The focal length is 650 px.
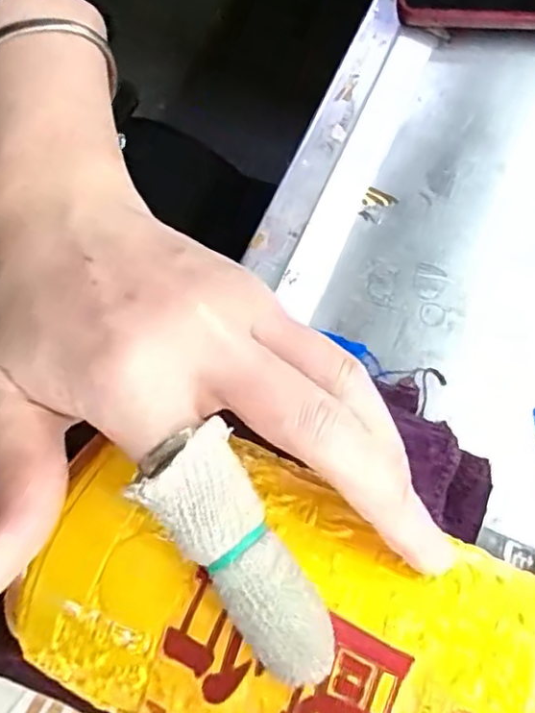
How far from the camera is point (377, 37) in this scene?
1.103 ft

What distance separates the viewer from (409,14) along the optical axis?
12.92 inches

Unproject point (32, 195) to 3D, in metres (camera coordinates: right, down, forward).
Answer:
(-0.079, -0.057, 0.227)

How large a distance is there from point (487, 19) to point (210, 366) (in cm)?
27.0

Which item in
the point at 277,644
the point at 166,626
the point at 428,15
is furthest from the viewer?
the point at 428,15

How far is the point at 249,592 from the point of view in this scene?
0.18 metres

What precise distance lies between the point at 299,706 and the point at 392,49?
311mm

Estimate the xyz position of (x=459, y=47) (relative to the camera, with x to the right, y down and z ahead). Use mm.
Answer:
(114, -184, 345)

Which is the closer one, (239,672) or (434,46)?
(239,672)

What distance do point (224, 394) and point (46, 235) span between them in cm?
8.2

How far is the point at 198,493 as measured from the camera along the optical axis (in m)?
0.17

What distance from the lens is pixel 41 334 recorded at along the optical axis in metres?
0.20

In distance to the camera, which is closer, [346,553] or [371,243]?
[346,553]

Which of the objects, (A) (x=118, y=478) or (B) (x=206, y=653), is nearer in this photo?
(B) (x=206, y=653)

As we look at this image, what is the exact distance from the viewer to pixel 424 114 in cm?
33.0

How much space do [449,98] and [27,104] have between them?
0.21m

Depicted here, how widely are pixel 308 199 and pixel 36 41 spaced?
145 mm

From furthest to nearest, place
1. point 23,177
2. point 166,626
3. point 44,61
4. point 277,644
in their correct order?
1. point 44,61
2. point 23,177
3. point 166,626
4. point 277,644

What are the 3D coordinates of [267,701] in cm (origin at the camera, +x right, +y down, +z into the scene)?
(0.3, 8.5, 19.0)

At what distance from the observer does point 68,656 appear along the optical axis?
219 mm

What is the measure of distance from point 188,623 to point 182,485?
0.152ft

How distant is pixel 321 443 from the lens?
0.603 ft

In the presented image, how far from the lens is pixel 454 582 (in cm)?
19.7
